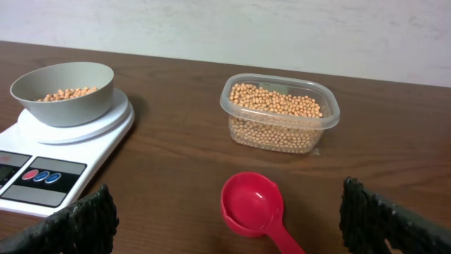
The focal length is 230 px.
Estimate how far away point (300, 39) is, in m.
0.541
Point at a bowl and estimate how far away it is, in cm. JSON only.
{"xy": [69, 112], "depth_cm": 27.8}
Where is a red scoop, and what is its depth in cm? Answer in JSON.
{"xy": [251, 196], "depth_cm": 26.1}
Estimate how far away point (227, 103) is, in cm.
29.9
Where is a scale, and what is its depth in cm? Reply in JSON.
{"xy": [53, 157], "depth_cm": 27.6}
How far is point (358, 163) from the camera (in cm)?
32.3
